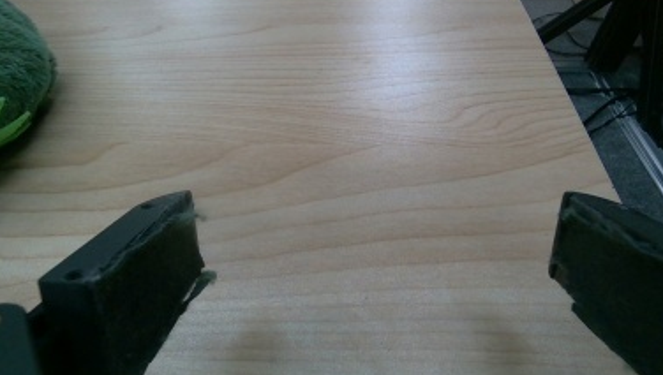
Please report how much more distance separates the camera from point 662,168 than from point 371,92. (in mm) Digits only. 784
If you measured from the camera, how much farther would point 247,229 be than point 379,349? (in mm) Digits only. 28
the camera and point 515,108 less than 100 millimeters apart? no
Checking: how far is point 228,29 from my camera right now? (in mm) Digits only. 227
